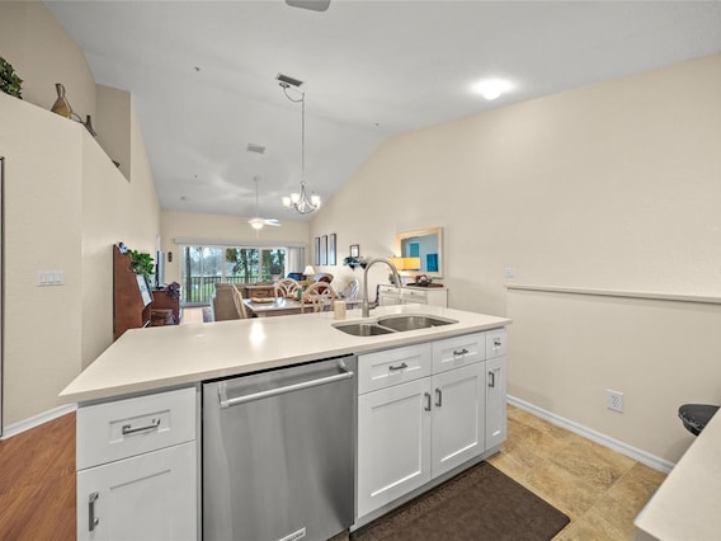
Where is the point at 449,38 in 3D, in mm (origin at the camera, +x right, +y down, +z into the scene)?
(680, -1762, 2326)

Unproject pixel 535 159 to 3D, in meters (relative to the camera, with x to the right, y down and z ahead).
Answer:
(1.65, -1.05, 2.89)

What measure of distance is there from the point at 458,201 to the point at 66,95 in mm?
4180

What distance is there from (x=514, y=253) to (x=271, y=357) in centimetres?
271

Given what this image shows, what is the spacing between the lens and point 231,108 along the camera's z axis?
170 inches

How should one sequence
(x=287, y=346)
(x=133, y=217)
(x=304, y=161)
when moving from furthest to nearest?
(x=304, y=161) > (x=133, y=217) > (x=287, y=346)

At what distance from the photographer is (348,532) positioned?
4.81 feet

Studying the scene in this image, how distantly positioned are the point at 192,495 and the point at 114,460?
29 cm

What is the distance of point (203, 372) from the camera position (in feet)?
3.54

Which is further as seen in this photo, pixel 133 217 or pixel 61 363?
pixel 133 217

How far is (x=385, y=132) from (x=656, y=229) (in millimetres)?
3679

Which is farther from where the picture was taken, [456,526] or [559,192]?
[559,192]

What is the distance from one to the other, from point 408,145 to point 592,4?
9.47 ft

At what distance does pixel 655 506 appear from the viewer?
396mm

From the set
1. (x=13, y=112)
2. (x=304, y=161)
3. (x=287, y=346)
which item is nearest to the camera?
(x=287, y=346)

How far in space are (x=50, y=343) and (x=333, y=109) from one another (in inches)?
145

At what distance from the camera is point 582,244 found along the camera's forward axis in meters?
2.54

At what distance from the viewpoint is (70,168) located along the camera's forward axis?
2.39 meters

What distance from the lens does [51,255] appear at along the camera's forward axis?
2.31 metres

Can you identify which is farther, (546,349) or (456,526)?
(546,349)

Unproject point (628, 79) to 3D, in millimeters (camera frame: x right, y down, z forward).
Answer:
(1999, -1422, 2283)

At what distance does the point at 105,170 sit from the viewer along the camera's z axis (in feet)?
9.81

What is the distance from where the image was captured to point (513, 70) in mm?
2543
